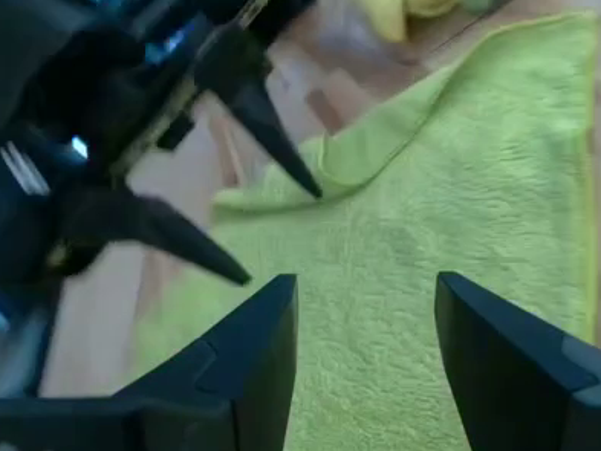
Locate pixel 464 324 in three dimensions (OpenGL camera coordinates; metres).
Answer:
(0.029, -0.018, -0.088)

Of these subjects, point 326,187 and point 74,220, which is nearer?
point 74,220

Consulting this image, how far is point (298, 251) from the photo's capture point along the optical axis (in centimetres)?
32.5

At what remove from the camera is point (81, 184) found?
0.20 metres

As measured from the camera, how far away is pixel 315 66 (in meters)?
0.50

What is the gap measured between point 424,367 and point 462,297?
14.2 cm

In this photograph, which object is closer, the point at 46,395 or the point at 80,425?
the point at 80,425

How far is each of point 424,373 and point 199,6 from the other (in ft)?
0.61

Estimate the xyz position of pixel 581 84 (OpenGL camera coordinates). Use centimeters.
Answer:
(15.4, 7.7, -26.0)

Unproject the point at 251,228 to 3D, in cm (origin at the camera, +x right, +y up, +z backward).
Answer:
(-3.7, -0.2, -37.9)

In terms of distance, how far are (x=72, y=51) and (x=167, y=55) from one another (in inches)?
1.60

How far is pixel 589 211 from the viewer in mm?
213

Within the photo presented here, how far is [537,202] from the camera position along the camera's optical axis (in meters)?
0.23

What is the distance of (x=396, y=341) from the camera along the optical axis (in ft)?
0.78

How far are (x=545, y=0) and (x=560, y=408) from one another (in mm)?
348

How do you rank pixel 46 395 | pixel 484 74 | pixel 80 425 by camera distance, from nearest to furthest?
1. pixel 80 425
2. pixel 484 74
3. pixel 46 395

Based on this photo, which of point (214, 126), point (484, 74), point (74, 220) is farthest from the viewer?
point (214, 126)

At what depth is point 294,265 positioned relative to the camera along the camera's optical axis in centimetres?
32.0

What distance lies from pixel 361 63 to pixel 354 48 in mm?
36

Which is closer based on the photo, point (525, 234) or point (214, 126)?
point (525, 234)

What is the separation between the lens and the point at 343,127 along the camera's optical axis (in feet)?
1.27

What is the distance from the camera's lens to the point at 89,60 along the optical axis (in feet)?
0.62

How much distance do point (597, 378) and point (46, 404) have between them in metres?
0.06
